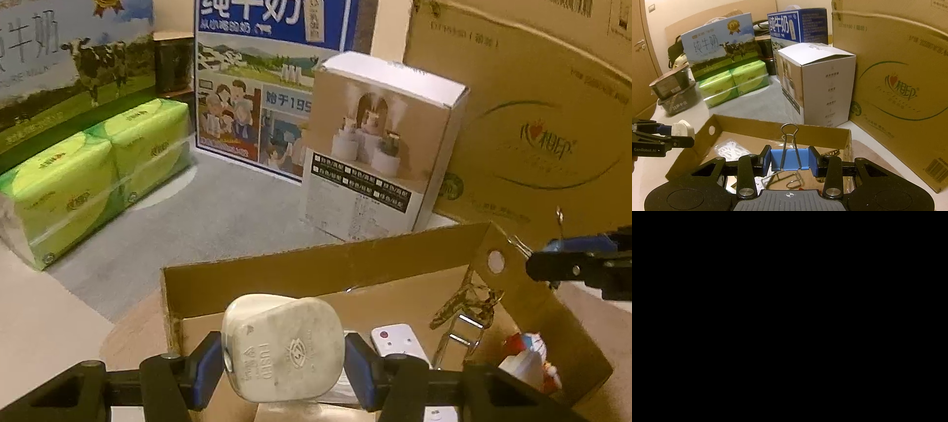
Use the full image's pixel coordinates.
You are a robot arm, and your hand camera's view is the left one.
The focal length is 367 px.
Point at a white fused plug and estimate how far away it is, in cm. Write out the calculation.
Pixel: (283, 350)
Opposite edges: (283, 296), (283, 403)
Apparent size = 403 - 296 = 107 px
Actual size ≈ 4.4 cm
Distance = focal length · actual size / apparent size = 367 · 4.4 / 107 = 15.1 cm
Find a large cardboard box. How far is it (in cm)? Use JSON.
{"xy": [551, 126], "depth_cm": 32.4}
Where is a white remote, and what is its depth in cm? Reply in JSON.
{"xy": [396, 340], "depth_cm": 29.3}
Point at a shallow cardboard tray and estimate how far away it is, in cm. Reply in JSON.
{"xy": [256, 269], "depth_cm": 29.0}
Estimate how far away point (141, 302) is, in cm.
31.4
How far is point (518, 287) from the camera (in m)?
0.323
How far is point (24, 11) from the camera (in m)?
0.229
